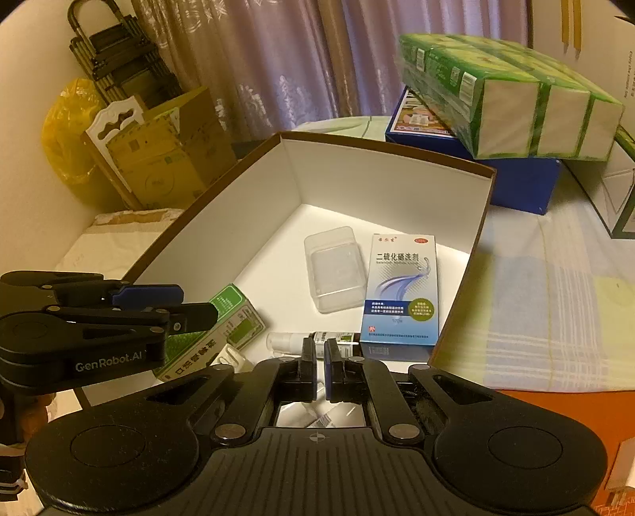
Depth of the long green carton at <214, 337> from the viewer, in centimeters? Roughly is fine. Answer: 26 centimeters
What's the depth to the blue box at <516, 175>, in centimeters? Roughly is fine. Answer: 29 centimeters
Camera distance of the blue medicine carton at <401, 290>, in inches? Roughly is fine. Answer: 10 inches
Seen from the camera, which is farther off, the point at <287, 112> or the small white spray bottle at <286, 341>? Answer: the point at <287, 112>
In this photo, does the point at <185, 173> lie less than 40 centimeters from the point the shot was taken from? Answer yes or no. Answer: no
